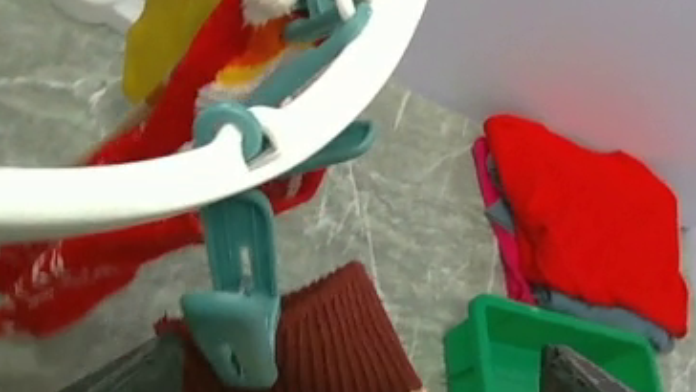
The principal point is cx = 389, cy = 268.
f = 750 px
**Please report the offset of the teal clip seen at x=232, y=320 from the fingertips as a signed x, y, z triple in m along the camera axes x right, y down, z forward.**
-0.028, -0.006, 0.014

